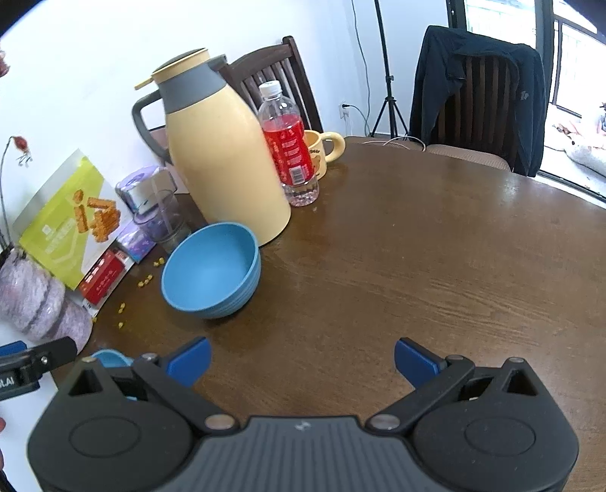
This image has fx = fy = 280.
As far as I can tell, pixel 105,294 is 18.4 inches from the camera.
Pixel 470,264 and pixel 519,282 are 3.2 inches apart.
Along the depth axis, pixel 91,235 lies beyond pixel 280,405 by 5.2 inches.
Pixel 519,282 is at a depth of 12.3 inches.
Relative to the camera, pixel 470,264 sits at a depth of 13.8 inches.
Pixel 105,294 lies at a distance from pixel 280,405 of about 16.7 inches.
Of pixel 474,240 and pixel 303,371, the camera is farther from pixel 474,240.
